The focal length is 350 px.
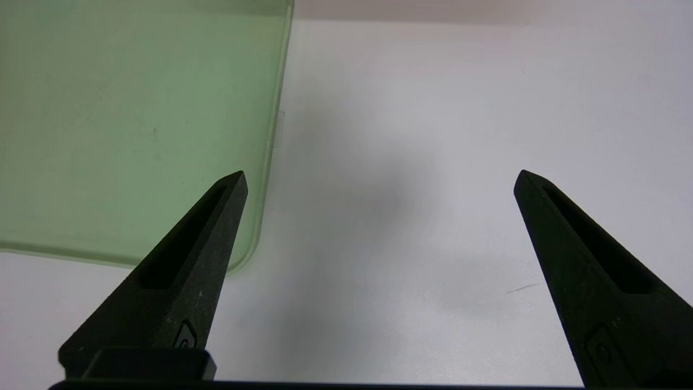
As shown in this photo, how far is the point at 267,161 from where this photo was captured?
11.21 inches

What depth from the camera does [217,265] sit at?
0.09 metres

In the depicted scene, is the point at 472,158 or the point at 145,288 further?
the point at 472,158

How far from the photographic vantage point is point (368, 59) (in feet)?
0.96

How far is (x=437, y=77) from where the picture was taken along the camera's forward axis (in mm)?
284

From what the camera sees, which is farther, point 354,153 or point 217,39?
point 217,39

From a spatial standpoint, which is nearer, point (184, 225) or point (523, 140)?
point (184, 225)

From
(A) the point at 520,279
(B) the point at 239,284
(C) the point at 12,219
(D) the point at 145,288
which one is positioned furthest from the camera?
(C) the point at 12,219

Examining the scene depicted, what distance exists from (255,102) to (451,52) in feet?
0.55

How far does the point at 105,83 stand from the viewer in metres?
0.31

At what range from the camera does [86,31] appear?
0.32 meters

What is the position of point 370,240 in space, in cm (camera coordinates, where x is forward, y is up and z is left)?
(26.8, -3.3, -1.6)

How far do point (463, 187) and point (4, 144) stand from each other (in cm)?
40.2

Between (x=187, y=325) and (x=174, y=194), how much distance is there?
246mm

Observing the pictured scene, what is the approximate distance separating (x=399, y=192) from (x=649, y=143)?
0.620ft

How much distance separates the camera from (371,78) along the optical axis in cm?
29.0

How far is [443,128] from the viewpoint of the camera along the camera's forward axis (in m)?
0.28

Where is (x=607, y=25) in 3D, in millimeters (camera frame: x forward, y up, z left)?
(277, 137, -206)

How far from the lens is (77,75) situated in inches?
12.51

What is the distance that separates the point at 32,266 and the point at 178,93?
190 mm

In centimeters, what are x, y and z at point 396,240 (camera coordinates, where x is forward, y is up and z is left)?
(26.6, -3.2, -3.6)

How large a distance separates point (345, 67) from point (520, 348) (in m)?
0.25

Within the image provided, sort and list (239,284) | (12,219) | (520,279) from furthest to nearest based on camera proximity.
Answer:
1. (12,219)
2. (239,284)
3. (520,279)
